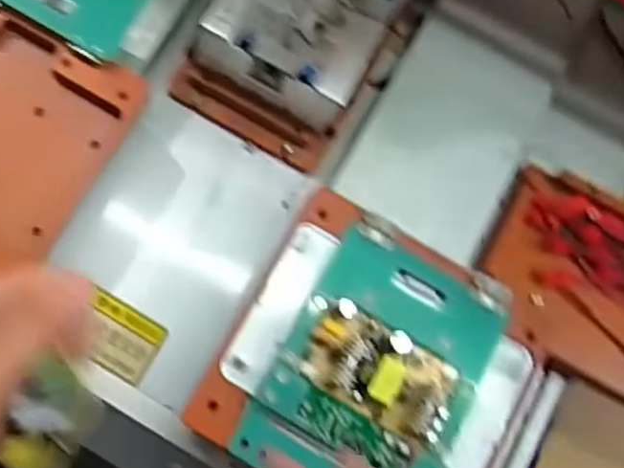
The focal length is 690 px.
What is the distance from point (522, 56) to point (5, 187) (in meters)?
0.436

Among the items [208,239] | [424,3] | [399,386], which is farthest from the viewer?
[424,3]

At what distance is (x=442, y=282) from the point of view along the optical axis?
0.521m

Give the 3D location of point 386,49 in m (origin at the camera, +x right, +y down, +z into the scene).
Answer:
(0.057, -0.156, 0.617)

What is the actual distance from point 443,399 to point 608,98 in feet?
1.108

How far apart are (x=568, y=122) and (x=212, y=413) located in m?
0.412

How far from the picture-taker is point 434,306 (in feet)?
1.685

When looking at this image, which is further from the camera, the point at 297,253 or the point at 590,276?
the point at 590,276

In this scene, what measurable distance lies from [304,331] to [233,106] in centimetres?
20.8

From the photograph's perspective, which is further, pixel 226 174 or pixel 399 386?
pixel 226 174

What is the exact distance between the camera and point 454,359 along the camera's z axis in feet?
1.669

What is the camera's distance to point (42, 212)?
18.64 inches

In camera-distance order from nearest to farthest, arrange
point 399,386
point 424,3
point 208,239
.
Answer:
1. point 399,386
2. point 208,239
3. point 424,3

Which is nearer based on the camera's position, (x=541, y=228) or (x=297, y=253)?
(x=297, y=253)

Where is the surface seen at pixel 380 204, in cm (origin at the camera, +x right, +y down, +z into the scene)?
(5.4, -2.5, 62.4)

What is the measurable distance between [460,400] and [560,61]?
31.7 centimetres

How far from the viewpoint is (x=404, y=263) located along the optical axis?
1.705 ft

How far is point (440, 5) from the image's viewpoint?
2.069 feet

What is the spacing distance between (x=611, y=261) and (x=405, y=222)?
0.154 meters

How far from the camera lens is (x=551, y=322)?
0.600 metres

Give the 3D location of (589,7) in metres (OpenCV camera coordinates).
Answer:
(0.225, -0.192, 0.657)

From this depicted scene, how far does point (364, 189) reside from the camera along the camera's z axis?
0.630m

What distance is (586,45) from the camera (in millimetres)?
676
